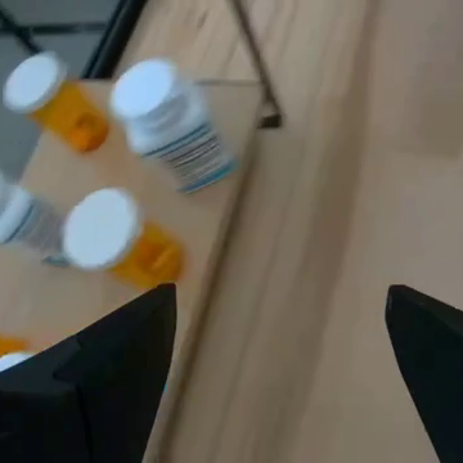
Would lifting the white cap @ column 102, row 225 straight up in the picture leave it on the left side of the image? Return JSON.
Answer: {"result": "yes"}
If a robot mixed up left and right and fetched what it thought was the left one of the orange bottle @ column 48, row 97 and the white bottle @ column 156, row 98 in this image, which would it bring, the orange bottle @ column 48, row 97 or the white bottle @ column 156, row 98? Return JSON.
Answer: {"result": "the white bottle"}
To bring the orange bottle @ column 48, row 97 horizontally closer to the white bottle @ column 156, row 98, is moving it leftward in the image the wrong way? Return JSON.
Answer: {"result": "yes"}
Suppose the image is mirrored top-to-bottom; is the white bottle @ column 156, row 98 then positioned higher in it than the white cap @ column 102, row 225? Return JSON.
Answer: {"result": "no"}
